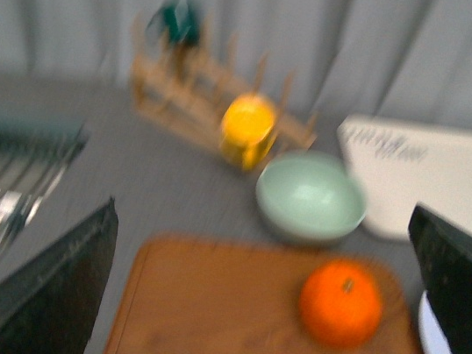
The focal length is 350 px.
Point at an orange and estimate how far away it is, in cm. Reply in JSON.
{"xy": [339, 303], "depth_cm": 31.6}
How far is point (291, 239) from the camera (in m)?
0.409
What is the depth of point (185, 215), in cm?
44.2
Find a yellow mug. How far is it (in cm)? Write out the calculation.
Position in the image: (248, 121)
Endpoints: (221, 132), (273, 132)
Span in pixels = 273 − 221 = 52 px
True span ≈ 7.0 cm
Depth = focal length × true span / span in pixels = 350 × 7.0 / 52 = 47.1 cm
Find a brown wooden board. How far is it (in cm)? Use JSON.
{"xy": [199, 296], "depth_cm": 36.0}
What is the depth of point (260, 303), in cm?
36.1
